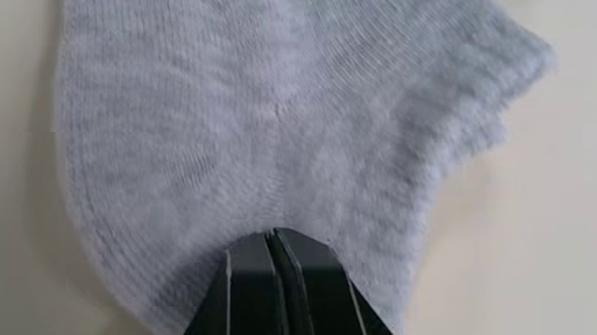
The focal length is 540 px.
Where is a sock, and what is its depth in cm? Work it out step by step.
Location: (281, 61)
Edge pixels: (57, 106), (508, 101)
Apparent size = sqrt((508 - 57)**2 + (106 - 101)**2) = 451 px
True size ~ 8.4 cm
Depth = focal length * true size / apparent size = 540 * 8.4 / 451 = 10.1 cm
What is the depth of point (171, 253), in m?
0.087
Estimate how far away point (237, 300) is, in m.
0.069
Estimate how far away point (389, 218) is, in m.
0.096
